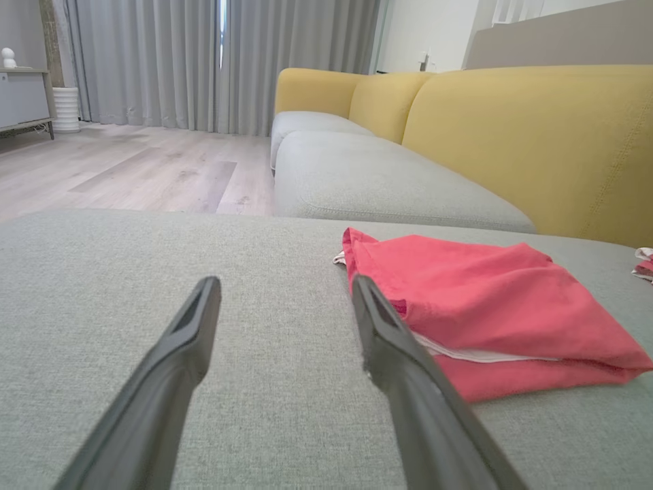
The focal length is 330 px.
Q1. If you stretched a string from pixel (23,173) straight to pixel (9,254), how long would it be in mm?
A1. about 1842 millimeters

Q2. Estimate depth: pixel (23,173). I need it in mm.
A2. about 1551 millimeters

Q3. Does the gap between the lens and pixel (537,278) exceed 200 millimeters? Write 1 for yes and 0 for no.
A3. 1

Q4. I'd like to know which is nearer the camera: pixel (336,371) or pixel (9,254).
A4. pixel (336,371)

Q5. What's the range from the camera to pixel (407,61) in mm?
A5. about 2492 millimeters

